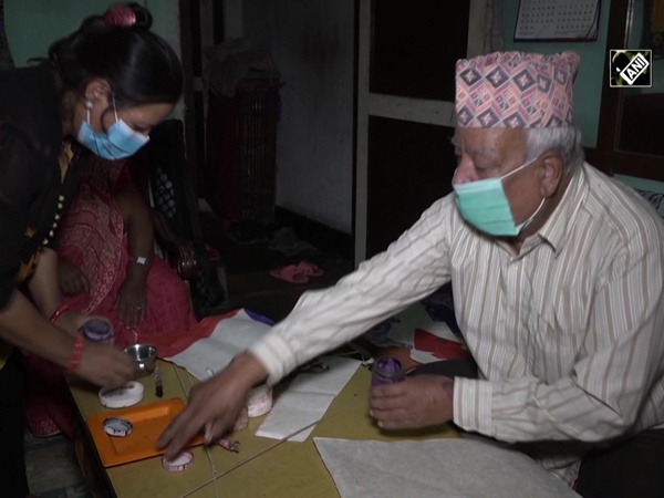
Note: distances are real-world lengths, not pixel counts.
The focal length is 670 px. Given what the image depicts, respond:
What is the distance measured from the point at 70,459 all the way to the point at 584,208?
82.1 inches

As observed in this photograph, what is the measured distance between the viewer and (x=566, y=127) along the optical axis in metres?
1.31

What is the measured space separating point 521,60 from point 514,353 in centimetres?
64

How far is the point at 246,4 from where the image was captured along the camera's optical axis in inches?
231

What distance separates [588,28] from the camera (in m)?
2.48

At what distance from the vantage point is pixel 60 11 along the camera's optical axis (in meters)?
2.80

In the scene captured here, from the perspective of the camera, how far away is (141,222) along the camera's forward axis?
269 cm

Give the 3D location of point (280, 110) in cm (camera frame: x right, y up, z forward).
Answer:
(-42, 114, 549)

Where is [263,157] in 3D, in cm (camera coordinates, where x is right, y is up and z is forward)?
(-55, 73, 536)

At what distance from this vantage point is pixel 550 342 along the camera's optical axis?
140 centimetres

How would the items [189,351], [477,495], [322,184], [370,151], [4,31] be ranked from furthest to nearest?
[322,184]
[370,151]
[4,31]
[189,351]
[477,495]

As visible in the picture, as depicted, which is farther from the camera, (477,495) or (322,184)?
(322,184)

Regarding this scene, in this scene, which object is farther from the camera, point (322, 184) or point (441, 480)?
point (322, 184)

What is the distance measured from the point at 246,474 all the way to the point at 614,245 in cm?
83

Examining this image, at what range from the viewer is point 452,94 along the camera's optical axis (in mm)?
3299

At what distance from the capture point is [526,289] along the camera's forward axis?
56.1 inches

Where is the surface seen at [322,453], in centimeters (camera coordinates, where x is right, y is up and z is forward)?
(-2, -41, 134)

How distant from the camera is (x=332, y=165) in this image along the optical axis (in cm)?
496

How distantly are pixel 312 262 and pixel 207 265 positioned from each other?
6.99 ft

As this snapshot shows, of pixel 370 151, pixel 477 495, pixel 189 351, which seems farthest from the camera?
pixel 370 151

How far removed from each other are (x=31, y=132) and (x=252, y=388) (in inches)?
29.1

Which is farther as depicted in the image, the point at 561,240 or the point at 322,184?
the point at 322,184

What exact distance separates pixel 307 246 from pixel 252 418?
3865mm
